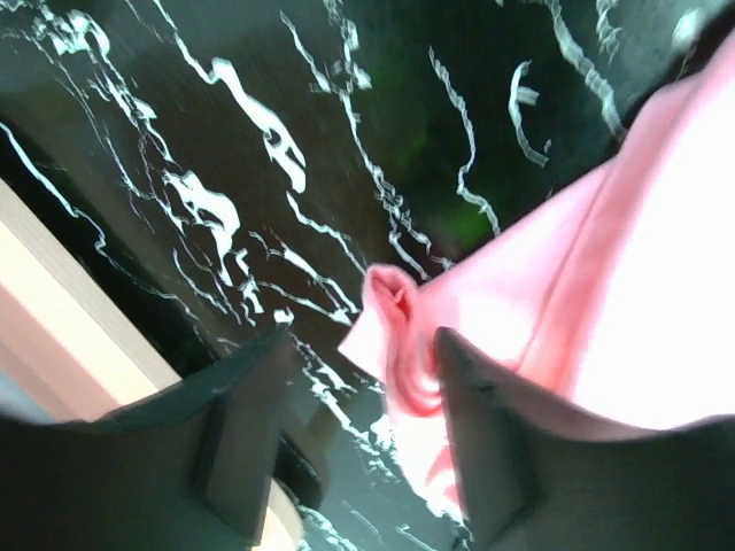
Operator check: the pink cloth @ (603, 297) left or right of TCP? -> Right
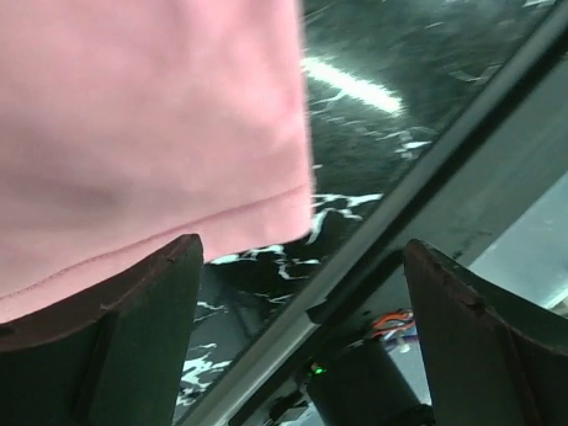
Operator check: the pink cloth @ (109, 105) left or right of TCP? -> Left
